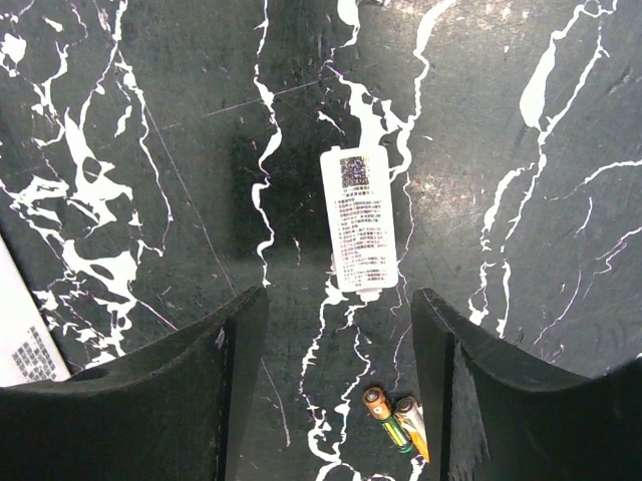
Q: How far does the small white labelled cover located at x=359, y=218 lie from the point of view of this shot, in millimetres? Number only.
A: 166
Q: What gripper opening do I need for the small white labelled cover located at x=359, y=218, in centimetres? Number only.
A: 2.4
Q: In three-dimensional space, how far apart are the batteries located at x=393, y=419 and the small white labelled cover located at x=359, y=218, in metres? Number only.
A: 0.108
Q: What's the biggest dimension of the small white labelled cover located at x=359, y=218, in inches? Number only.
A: 2.2
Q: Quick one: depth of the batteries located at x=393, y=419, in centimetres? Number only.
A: 21.3
